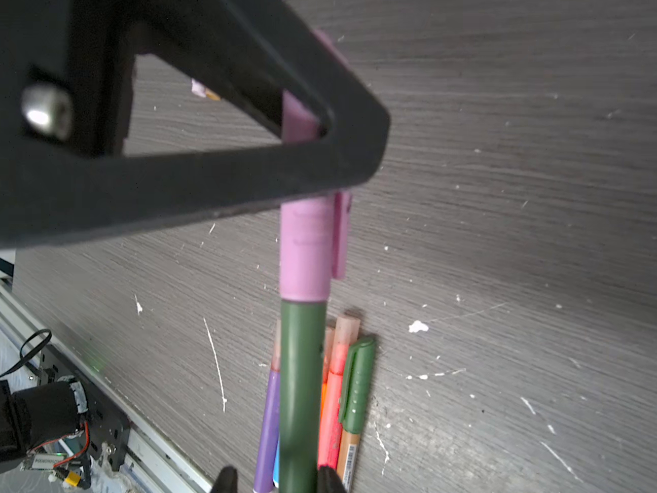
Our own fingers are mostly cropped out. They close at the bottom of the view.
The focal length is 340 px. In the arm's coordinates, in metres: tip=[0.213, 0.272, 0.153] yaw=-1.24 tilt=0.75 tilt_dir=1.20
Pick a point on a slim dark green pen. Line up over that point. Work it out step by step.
Slim dark green pen: at (301, 402)
Going straight down, the gripper lands at: (420, 375)
Gap right in the image ≈ 0.012 m, after correcting for the viewing angle (in raw pixels, the point is left of the landing spot)
Gap up in the image ≈ 0.026 m, after correcting for the viewing angle (in raw pixels, the point is below the landing spot)
Image right, in the arm's axes = (cos(yaw), sin(yaw)) = (cos(-1.24), sin(-1.24)) = (0.325, -0.946)
Image up, in the arm's axes = (-sin(yaw), cos(yaw)) = (0.946, 0.325)
Move = gap right × image right + gap up × image up = 0.012 × (0.325, -0.946) + 0.026 × (0.946, 0.325) = (0.028, -0.003) m
Target = tip + move = (0.213, 0.272) + (0.028, -0.003) = (0.241, 0.269) m
Length of the move = √(0.028² + (-0.003)²) = 0.028 m
Lined up before moving (within 0.02 m)? 0.028 ≥ 0.02, so no
